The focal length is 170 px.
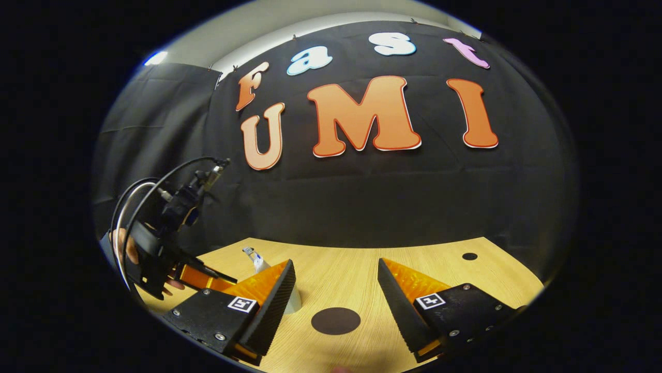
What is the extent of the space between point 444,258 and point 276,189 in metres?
0.697

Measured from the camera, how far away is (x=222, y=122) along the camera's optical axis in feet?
2.435

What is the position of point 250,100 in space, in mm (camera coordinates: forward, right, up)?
(675, -440, 547)

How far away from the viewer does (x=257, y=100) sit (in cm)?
65.0

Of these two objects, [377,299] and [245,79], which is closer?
[377,299]

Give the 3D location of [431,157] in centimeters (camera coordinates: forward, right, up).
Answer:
(43.1, 30.0, 11.6)

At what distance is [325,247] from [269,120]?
0.674 meters

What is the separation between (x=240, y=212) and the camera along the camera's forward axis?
817 mm

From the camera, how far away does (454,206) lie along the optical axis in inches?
16.91

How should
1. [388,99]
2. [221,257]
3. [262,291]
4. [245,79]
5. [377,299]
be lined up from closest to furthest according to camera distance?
[262,291] < [377,299] < [388,99] < [221,257] < [245,79]

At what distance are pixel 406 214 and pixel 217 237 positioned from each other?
1072mm

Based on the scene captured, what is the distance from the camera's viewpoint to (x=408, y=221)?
0.506 m

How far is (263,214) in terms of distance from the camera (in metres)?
0.749

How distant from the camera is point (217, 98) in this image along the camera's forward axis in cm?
74.9

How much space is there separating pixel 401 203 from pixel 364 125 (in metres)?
0.310

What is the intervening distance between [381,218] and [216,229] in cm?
97.0

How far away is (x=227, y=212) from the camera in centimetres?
83.7

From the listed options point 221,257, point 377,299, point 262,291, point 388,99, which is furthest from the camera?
point 221,257

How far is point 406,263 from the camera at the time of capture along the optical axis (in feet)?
1.363

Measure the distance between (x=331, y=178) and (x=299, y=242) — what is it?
36.1 centimetres

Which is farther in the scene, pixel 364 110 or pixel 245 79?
pixel 245 79

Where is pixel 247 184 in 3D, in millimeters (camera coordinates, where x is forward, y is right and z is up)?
(756, -429, 39)

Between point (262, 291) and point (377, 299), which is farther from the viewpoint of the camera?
point (377, 299)
